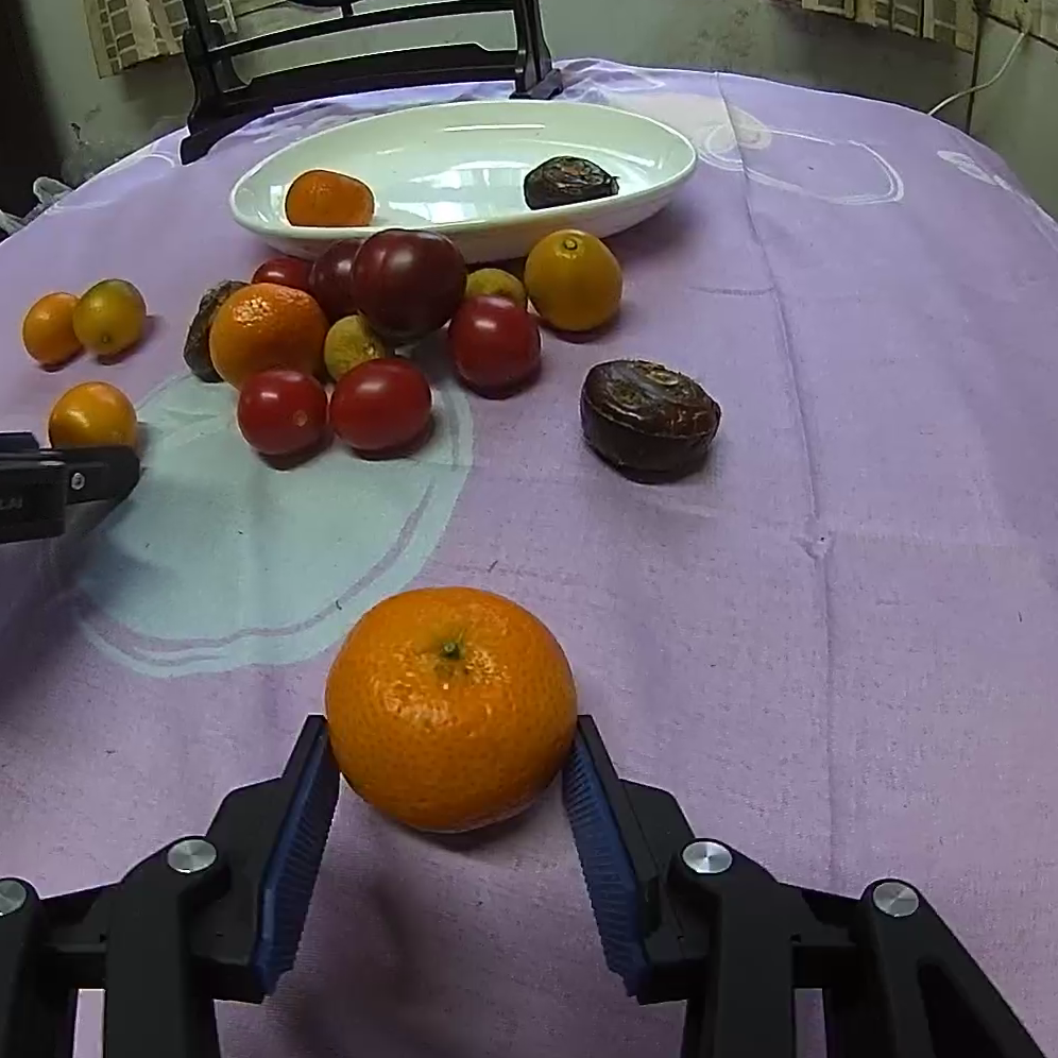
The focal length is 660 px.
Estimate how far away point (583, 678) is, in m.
0.147
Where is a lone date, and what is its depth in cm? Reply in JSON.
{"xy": [648, 419], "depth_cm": 17.2}
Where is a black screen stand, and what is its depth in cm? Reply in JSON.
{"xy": [364, 57], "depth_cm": 48.2}
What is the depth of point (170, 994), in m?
0.050
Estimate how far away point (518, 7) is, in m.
0.396
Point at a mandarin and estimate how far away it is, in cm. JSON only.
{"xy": [451, 707], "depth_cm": 9.6}
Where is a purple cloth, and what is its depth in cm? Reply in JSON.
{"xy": [927, 589], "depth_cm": 14.3}
